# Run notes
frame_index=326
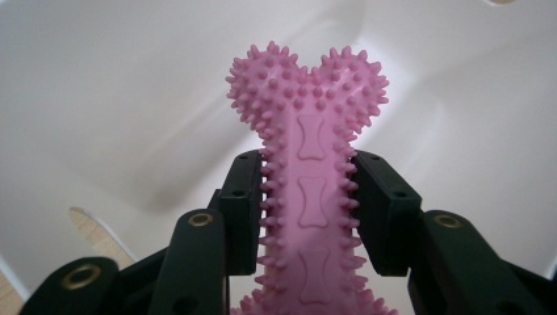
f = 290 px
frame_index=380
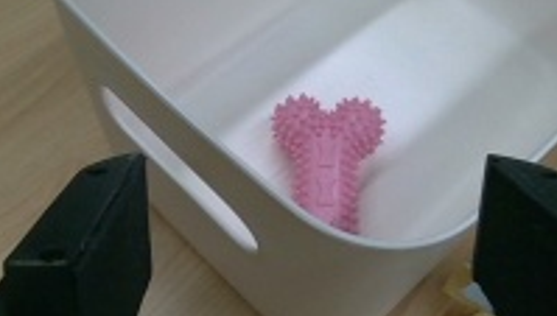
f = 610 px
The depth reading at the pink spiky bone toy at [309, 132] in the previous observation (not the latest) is 9.6 cm.
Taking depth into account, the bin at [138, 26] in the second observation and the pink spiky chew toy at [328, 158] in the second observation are 11.3 cm apart.
